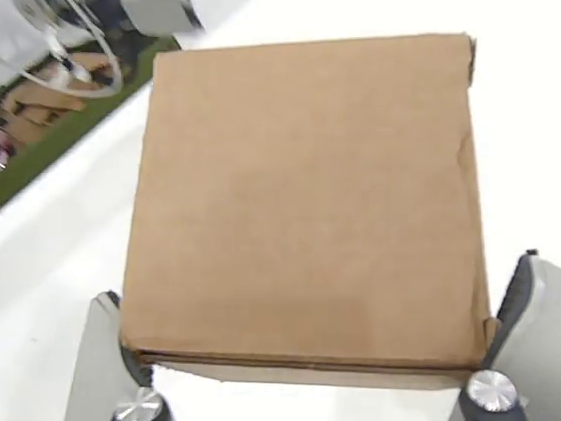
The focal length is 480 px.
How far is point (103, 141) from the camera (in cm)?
51.1
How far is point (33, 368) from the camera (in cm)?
38.4
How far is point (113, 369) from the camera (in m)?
0.096
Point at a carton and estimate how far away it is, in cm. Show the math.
Position in the image: (305, 203)
Edge pixels: (133, 211), (480, 211)
Span in pixels = 480 - 133 = 347 px
Physical span ≈ 7.7 cm
Distance from the camera = focal length · physical span / span in pixels = 480 · 7.7 / 347 = 10.7 cm
